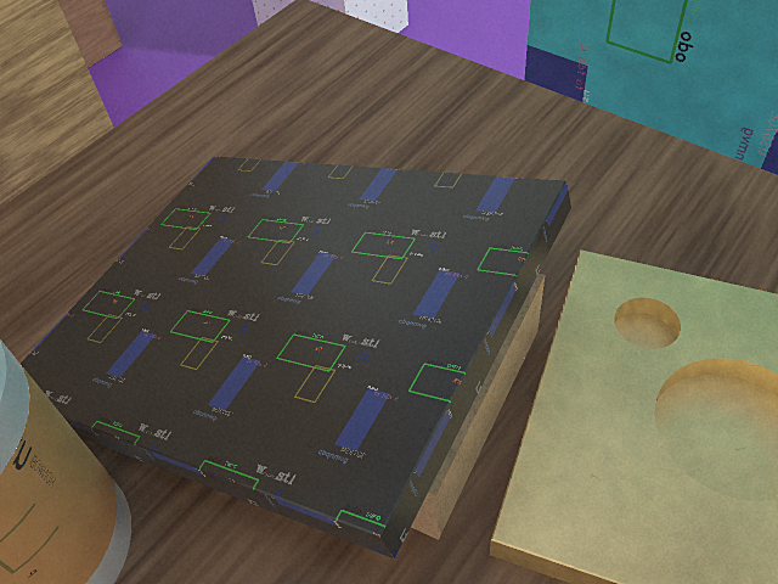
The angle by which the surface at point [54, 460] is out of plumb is 0°.
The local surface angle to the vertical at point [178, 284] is 75°.
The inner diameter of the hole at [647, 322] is 2.4 centimeters.
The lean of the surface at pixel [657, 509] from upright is 90°.
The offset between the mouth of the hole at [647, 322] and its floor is 1.0 centimeters.
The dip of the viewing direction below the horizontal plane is 51°.
